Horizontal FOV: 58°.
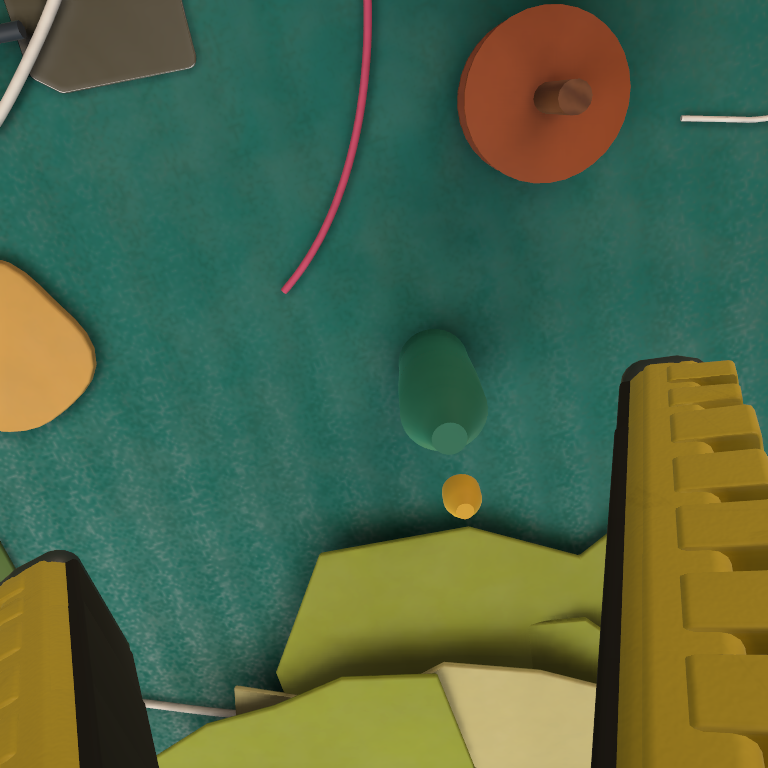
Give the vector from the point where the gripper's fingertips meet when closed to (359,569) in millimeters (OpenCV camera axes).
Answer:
(-19, 147, 511)

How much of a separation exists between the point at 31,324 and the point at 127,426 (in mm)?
117

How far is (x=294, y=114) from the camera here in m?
0.526

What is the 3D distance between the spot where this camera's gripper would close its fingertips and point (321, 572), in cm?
53.4

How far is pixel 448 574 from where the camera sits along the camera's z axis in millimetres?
658

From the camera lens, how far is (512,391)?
614 mm

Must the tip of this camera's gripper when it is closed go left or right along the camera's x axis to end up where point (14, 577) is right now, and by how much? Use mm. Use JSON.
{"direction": "left", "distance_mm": 64}

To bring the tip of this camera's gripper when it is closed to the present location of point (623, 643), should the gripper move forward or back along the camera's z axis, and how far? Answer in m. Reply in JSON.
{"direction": "back", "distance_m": 0.065}

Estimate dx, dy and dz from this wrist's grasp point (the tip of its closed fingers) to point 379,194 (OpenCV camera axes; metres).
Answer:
(0.001, -0.176, 0.411)

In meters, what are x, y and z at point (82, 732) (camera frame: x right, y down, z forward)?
(-0.038, 0.044, 0.088)

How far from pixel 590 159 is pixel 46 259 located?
0.430 meters

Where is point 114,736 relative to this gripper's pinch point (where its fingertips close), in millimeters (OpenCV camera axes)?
(-32, 21, -44)

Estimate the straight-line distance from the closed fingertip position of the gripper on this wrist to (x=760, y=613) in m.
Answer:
0.081

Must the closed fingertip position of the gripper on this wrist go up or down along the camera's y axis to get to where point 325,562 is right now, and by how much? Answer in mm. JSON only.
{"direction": "down", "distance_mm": 139}

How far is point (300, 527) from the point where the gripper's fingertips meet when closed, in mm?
544

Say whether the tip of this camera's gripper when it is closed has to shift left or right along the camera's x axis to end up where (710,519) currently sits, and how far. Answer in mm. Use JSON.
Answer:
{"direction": "right", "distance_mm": 43}

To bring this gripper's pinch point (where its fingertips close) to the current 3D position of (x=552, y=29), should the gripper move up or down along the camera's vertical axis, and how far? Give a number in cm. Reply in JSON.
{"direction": "up", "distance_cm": 25.7}

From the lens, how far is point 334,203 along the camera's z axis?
1.791 feet

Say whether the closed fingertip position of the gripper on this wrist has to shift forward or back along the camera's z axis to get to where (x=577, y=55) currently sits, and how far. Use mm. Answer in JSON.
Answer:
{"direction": "forward", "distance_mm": 320}

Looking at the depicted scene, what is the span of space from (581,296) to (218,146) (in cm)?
31.6
